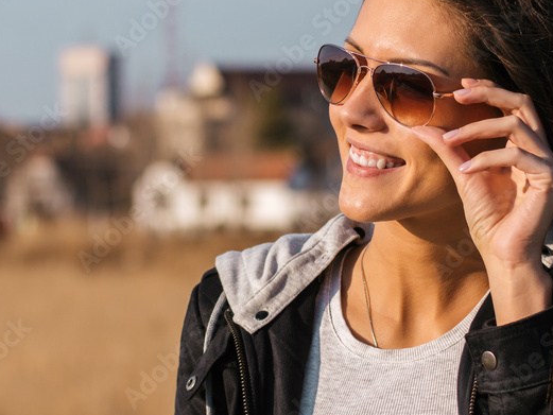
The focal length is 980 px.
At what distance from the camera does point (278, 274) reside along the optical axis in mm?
2342

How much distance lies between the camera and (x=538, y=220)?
7.01 ft

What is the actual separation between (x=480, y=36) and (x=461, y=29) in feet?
0.15

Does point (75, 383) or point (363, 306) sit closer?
point (363, 306)

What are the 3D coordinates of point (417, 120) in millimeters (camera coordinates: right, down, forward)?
(314, -194, 2205)

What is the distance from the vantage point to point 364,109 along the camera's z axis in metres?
2.26

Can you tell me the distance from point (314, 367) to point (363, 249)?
0.39 m

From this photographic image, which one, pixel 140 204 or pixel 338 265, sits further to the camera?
pixel 140 204

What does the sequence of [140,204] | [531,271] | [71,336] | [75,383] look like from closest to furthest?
[531,271] < [75,383] < [71,336] < [140,204]

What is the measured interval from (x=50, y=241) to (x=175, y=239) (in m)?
3.97

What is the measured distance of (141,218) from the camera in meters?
37.1

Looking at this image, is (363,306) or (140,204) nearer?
(363,306)

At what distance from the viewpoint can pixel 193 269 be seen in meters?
28.5

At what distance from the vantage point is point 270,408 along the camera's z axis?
222 centimetres

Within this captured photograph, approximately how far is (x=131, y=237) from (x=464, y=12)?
29.5 metres

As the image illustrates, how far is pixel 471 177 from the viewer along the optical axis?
2.17 m

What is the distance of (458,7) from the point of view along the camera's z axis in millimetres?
2224

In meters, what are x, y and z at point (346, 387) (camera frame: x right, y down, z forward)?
(0.16, 0.41, 2.24)

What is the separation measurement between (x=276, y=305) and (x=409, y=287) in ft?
1.08

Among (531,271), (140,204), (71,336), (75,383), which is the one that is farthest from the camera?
(140,204)

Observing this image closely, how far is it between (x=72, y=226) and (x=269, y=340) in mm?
29276

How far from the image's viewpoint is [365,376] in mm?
2246

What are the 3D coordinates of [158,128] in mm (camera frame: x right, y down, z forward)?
(-5921, -3947, 49238)
